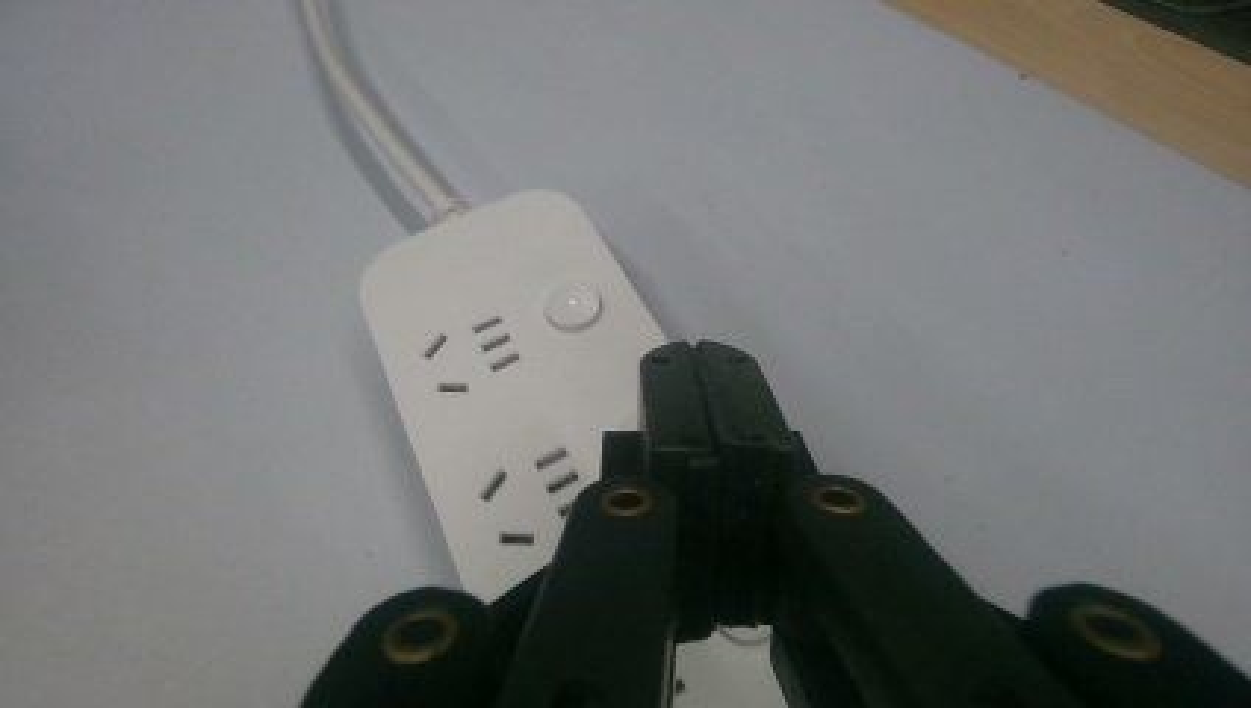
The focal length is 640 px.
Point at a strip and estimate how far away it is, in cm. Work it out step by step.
Location: (494, 390)
Edges: (408, 430), (666, 336)
Span in pixels = √((666 - 408)² + (430 - 336)²) = 275 px
Actual span ≈ 6.7 cm
Depth = focal length · actual span / span in pixels = 640 · 6.7 / 275 = 15.6 cm
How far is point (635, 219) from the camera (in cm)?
22.4
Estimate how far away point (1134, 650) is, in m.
0.051
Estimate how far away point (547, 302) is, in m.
0.168
